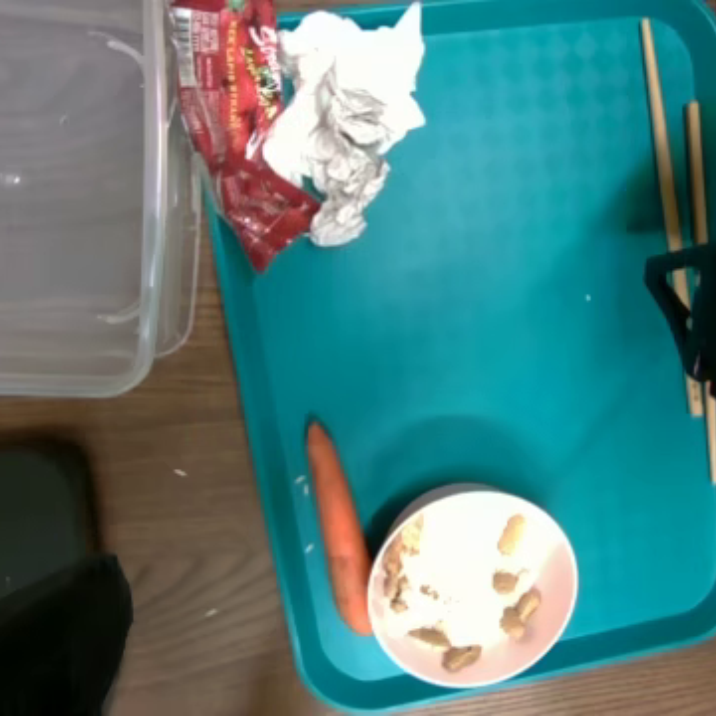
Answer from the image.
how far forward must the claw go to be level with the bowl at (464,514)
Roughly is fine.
239mm.
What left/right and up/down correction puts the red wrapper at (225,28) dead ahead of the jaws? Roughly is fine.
Left by 101mm and up by 79mm.
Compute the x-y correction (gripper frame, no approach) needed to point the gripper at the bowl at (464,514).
Right by 17mm and down by 183mm.
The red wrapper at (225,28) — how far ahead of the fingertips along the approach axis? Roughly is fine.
276mm.
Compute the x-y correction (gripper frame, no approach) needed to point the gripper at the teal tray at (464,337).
Right by 16mm and down by 85mm.
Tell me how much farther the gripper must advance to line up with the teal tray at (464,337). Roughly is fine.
281mm.
